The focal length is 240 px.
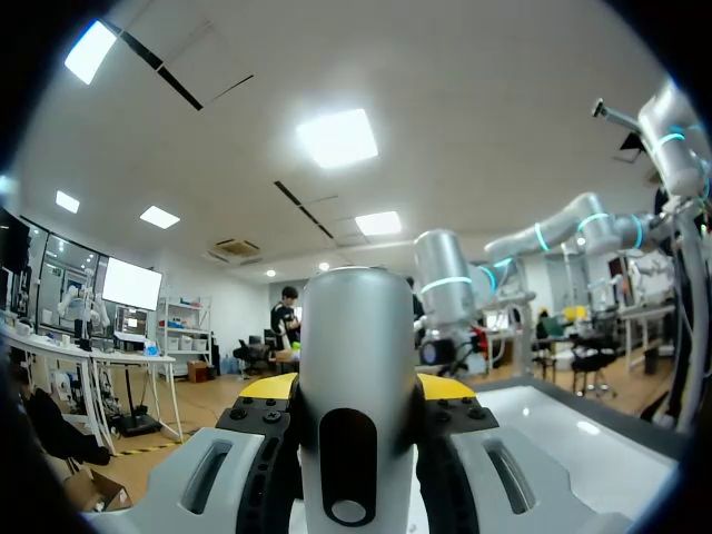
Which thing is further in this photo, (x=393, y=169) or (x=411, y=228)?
(x=411, y=228)

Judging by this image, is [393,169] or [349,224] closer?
[393,169]

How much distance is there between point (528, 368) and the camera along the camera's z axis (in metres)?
1.750

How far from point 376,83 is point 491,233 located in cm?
335.1

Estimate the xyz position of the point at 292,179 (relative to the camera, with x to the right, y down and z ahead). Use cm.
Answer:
(-78.0, -107.0, 242.1)

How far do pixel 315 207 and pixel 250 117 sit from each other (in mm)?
1619

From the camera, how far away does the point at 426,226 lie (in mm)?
3616

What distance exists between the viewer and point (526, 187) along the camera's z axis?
2.445 m

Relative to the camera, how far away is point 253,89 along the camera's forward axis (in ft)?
4.071

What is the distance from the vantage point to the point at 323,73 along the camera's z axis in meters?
1.227

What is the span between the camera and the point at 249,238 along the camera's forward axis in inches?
145.40

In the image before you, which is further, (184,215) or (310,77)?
(184,215)

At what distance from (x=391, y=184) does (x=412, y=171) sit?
316 millimetres

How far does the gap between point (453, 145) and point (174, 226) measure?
412.0cm

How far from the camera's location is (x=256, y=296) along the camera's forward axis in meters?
5.608

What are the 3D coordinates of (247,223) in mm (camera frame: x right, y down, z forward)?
(-1711, -778, 3194)

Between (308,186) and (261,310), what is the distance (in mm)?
4153

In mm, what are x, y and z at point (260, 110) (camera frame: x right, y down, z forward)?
(-826, -1348, 1460)

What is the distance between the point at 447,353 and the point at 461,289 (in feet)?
0.377

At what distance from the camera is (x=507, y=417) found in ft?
1.229

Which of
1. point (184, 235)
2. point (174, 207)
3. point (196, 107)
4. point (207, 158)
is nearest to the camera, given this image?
point (196, 107)

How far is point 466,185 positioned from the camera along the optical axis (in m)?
2.582

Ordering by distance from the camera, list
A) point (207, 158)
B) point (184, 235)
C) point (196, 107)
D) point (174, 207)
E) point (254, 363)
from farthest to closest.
point (254, 363) → point (184, 235) → point (174, 207) → point (207, 158) → point (196, 107)
